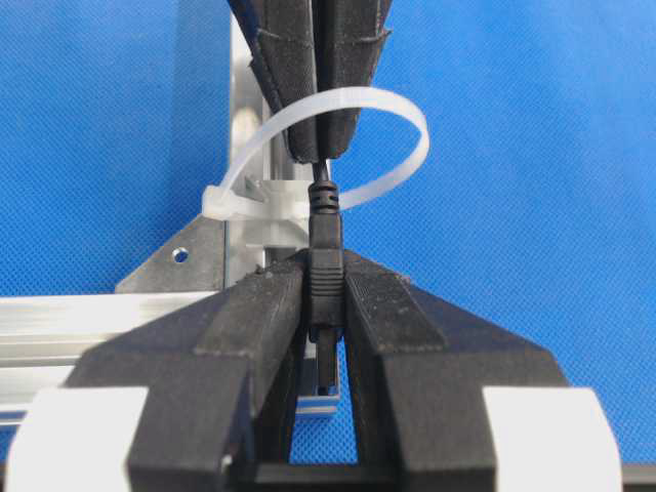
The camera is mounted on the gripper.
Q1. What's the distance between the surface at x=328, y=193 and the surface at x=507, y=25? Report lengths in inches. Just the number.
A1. 5.2

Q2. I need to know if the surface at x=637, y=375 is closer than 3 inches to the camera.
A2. no

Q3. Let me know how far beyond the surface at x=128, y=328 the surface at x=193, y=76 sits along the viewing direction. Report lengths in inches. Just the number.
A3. 2.5

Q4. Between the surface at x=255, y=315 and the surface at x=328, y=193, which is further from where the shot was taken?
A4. surface at x=328, y=193

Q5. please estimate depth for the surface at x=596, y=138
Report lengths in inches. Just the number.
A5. 9.0

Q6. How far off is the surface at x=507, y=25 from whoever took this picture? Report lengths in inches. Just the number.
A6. 9.8

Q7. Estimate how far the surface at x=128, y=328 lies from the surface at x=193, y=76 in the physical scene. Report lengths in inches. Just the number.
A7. 4.1

